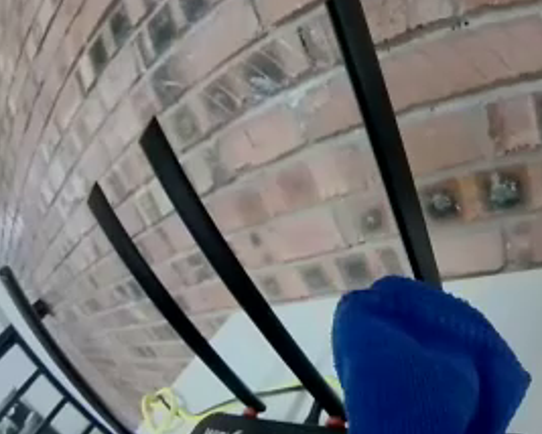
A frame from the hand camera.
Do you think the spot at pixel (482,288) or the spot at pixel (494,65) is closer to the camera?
the spot at pixel (494,65)
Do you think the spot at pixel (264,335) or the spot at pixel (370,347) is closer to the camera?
the spot at pixel (370,347)
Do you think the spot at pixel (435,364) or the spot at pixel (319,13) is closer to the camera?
the spot at pixel (435,364)
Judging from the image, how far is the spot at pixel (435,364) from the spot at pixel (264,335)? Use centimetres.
11 centimeters
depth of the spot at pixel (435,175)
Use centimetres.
27 centimeters
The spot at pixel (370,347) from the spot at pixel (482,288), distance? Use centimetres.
24 centimeters
